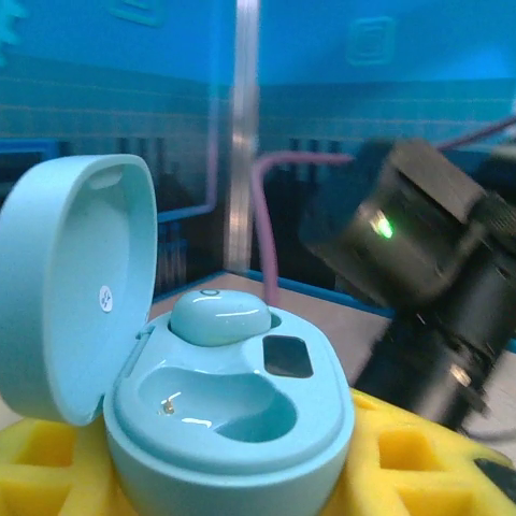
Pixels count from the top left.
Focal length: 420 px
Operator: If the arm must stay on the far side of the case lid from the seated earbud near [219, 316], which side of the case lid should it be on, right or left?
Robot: left
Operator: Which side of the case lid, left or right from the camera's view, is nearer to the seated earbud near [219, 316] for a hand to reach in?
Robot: right
